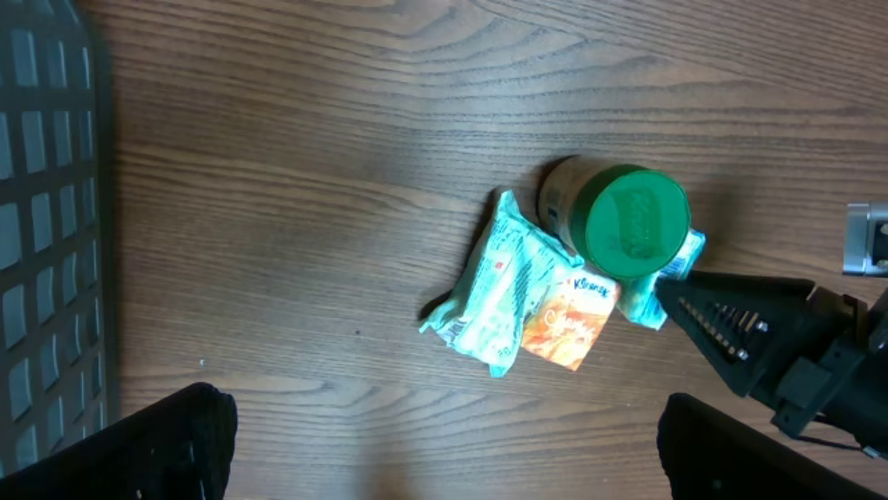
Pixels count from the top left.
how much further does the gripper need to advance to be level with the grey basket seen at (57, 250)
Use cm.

12.6 centimeters.

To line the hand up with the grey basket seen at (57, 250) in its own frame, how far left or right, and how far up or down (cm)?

19.0 centimeters to the left / 2.4 centimeters down.

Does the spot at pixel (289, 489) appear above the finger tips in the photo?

No.

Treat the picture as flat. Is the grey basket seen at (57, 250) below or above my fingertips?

Above.

